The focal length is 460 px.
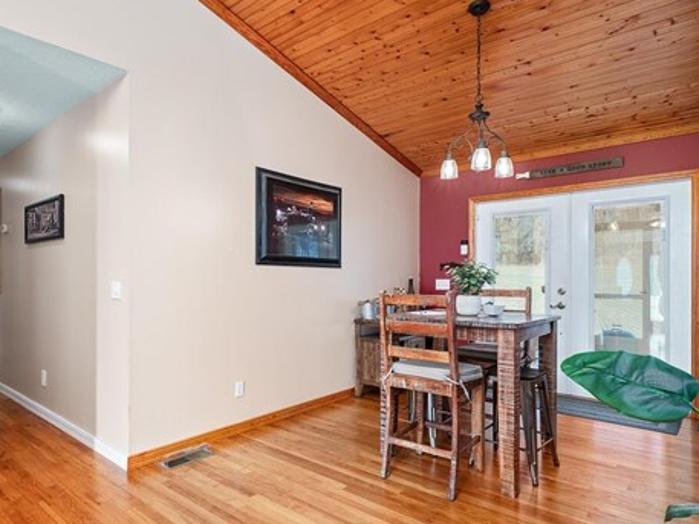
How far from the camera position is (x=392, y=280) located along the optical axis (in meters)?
4.88

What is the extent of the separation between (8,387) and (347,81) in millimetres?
4107

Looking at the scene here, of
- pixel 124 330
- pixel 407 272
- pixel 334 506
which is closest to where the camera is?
pixel 334 506

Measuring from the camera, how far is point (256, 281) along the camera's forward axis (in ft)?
11.2

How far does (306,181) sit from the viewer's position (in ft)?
12.7

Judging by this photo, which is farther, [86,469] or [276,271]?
[276,271]

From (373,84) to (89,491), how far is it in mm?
3506

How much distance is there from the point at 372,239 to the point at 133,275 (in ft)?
8.29

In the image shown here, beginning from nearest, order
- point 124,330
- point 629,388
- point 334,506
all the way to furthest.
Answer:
point 629,388
point 334,506
point 124,330

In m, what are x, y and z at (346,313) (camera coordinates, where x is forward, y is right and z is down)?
(4.30, -0.05, 0.49)

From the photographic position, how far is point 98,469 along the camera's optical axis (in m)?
2.53

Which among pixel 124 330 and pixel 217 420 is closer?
pixel 124 330

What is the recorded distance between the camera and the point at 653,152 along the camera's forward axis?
4033mm

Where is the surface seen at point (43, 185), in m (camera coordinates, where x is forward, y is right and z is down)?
(3.47, -2.45, -0.61)

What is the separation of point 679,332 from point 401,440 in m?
2.77

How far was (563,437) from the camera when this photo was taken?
329 centimetres

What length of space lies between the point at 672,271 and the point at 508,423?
2489 mm

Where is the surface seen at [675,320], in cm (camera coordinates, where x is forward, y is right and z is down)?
(393, 260, 47)

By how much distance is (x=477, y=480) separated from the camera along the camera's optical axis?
257cm

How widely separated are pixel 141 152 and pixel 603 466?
10.9 feet

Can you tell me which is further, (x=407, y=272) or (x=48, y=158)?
(x=407, y=272)

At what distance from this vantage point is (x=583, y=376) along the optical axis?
1375 mm

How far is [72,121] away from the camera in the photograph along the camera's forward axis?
3151 mm
